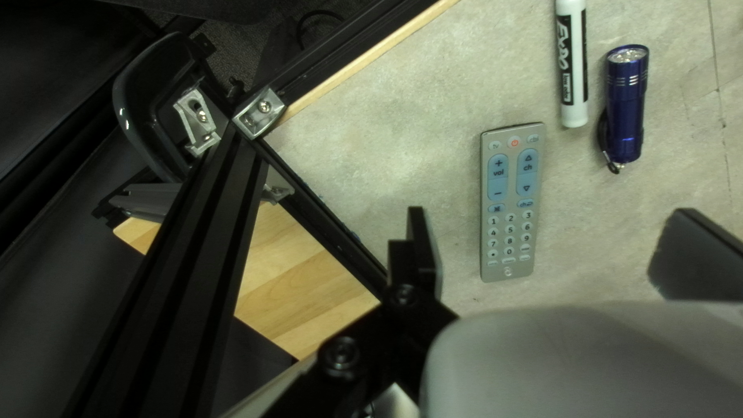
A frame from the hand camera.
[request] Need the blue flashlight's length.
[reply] 98 mm.
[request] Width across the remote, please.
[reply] 48 mm.
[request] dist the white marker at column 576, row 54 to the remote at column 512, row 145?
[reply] 72 mm.
